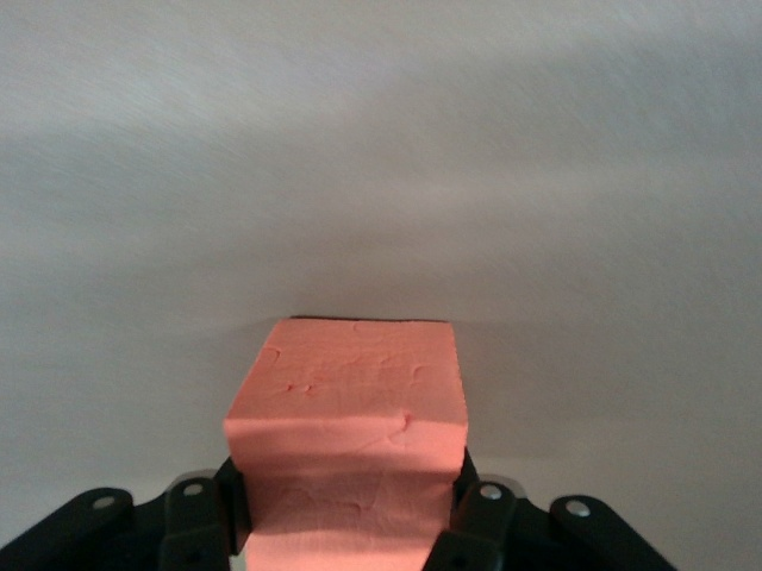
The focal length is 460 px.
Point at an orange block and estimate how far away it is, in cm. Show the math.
Position in the image: (345, 421)
Opposite edges: (230, 444), (464, 444)
Span in pixels = 464 − 230 = 234 px
Physical span ≈ 6.3 cm
Depth = focal length × physical span ÷ span in pixels = 460 × 6.3 ÷ 234 = 12.4 cm
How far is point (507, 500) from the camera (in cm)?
11.2
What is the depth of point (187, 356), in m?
0.178
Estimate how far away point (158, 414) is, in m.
0.190
